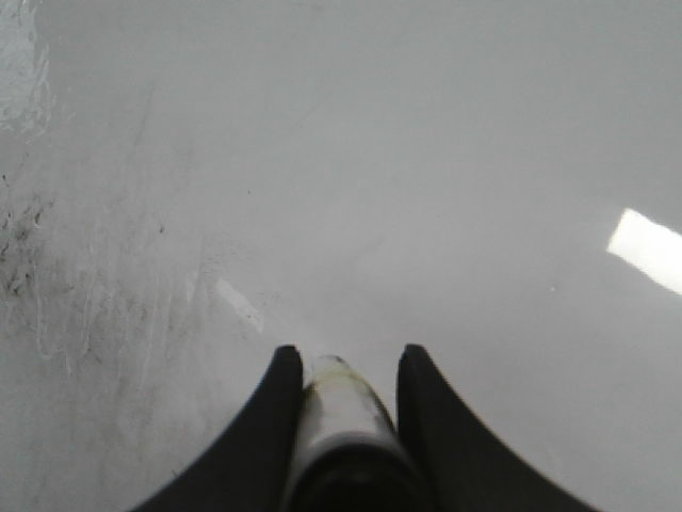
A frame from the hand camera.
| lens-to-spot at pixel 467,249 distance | 18.4 centimeters |
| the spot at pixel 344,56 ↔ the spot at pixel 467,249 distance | 10.5 centimeters |
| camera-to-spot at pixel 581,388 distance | 16.0 centimeters |
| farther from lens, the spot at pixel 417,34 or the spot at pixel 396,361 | The spot at pixel 417,34 |
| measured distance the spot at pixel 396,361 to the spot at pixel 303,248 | 5.8 centimeters |
